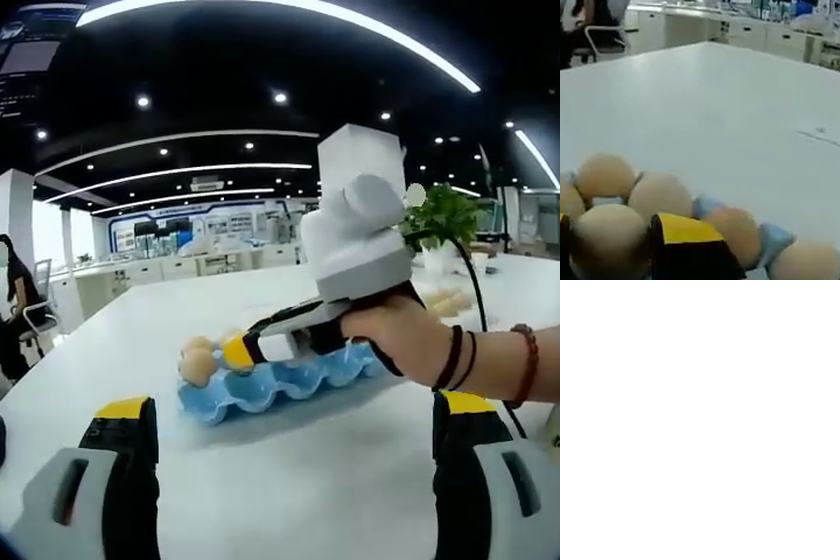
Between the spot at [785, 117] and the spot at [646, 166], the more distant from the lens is the spot at [785, 117].
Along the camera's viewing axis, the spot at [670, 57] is 71.2 centimeters out.
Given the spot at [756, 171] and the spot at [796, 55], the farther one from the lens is the spot at [796, 55].
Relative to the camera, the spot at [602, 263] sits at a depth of 11.0 centimeters.
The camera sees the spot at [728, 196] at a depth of 25.5 centimeters.
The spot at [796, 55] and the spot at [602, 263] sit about 262.2 centimeters from each other.
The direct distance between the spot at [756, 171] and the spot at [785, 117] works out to 17.7 centimeters.
